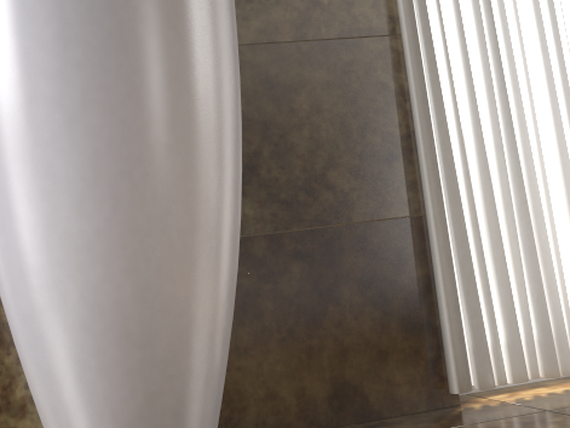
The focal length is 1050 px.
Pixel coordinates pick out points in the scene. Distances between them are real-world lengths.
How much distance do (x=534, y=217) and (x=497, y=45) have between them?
34 cm

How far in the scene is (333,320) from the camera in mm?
1976

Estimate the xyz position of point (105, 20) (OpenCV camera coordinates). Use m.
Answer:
(-0.25, -0.27, 1.45)

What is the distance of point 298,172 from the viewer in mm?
1978

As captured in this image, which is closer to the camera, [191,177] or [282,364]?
[191,177]

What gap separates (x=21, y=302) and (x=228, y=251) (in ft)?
1.01

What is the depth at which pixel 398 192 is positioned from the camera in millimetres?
2033

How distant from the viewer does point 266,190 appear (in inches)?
77.1

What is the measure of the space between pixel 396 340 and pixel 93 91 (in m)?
0.83

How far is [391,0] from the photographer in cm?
206

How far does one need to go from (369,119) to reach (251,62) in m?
0.26

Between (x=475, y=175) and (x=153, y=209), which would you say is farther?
(x=475, y=175)

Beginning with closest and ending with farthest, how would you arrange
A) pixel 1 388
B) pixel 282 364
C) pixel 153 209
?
pixel 153 209 → pixel 1 388 → pixel 282 364

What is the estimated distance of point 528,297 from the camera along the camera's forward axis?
2057 mm

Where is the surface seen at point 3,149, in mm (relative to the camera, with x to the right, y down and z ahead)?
(-403, -92, 1490)

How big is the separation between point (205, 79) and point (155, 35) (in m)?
0.10

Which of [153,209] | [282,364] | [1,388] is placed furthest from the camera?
[282,364]

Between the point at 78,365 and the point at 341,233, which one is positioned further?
the point at 341,233

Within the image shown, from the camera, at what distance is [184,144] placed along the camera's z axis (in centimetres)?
150

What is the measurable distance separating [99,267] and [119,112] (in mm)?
215

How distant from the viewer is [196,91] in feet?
4.98

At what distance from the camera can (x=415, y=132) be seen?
2017 mm

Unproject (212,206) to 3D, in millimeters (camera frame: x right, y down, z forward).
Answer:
(-107, -13, 1543)
